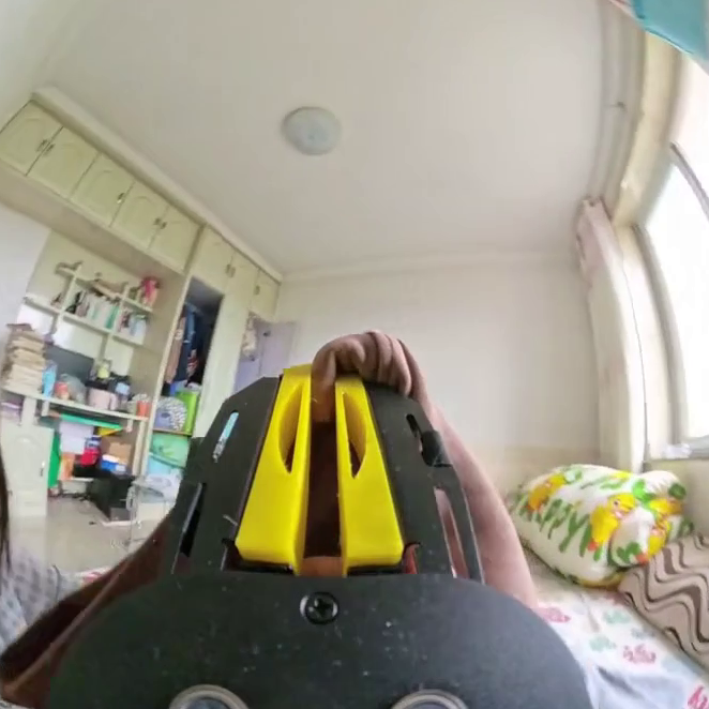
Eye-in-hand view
**Question:** Which is the far one, the spot at (373, 282) or the spot at (88, 383)?
**Answer:** spot at (373, 282)

**Question:** Which sits further from the lens, the spot at (111, 349) or the spot at (557, 536)?
**Answer:** spot at (111, 349)

**Question:** How far apart, point to point, are the spot at (88, 383) and the spot at (167, 372)? (Unit: feet) Digits only.
**Answer:** 2.6

